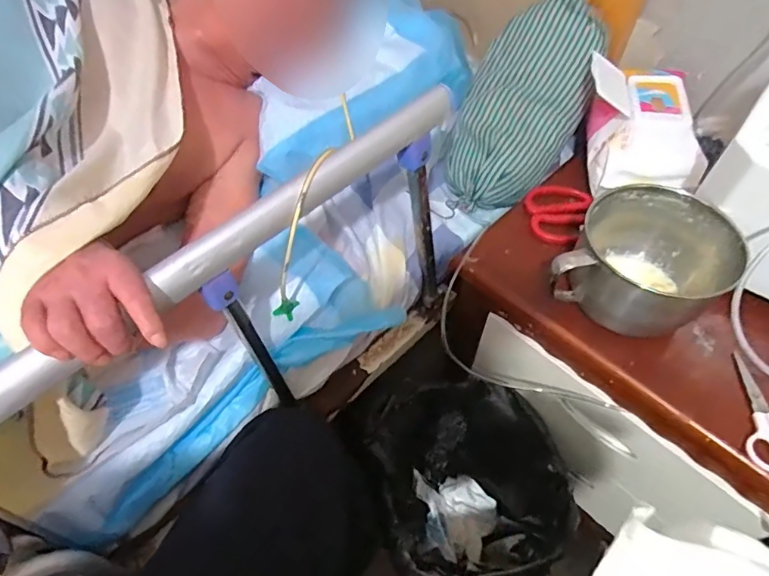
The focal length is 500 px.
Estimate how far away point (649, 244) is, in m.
0.469
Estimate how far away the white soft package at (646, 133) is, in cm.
60.7
